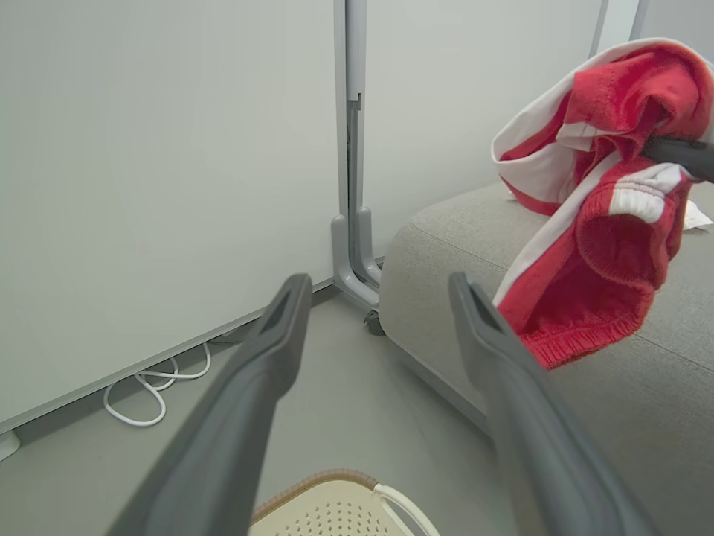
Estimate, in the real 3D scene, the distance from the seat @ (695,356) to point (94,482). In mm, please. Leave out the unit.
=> 816
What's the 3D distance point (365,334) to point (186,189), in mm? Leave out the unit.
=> 481
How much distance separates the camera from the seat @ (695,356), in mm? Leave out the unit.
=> 309
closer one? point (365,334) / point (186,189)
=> point (186,189)
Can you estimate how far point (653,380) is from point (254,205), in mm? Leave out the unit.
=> 662
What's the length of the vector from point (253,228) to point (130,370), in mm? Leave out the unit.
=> 339
